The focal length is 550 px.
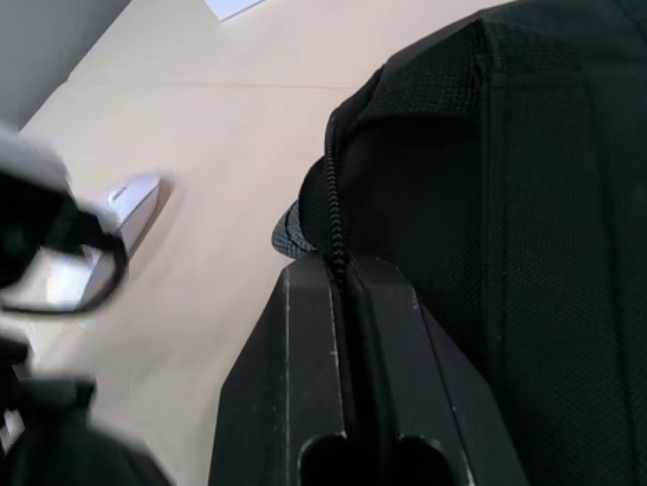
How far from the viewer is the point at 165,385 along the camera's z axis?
264mm

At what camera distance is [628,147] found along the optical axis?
10.8 cm

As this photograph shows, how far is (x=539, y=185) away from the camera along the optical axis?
0.099 meters

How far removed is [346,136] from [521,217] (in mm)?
41

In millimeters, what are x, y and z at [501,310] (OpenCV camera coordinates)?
(28, 11, 88)

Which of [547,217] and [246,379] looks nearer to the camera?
[246,379]

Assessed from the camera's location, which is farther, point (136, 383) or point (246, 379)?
point (136, 383)

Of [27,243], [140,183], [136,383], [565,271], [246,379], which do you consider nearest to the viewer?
[246,379]

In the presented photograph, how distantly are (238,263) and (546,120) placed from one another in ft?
0.660

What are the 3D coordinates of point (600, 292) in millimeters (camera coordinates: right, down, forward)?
(44, 8, 91)

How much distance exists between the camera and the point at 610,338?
0.284 feet

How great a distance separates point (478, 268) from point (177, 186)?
30.0 centimetres

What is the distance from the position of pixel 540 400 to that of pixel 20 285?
0.153 meters

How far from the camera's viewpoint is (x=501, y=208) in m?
0.097

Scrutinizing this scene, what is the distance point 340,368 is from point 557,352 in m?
0.038

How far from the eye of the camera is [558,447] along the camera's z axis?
7.8cm

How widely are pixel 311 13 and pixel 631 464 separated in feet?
1.272

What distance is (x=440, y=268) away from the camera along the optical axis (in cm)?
9.6

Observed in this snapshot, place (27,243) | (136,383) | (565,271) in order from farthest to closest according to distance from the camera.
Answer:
1. (136,383)
2. (27,243)
3. (565,271)

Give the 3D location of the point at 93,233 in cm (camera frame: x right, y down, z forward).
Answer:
(-7.9, -0.3, 18.1)

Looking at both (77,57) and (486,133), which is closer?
(486,133)

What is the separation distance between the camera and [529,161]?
101 mm

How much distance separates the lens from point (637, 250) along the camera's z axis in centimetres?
9.6
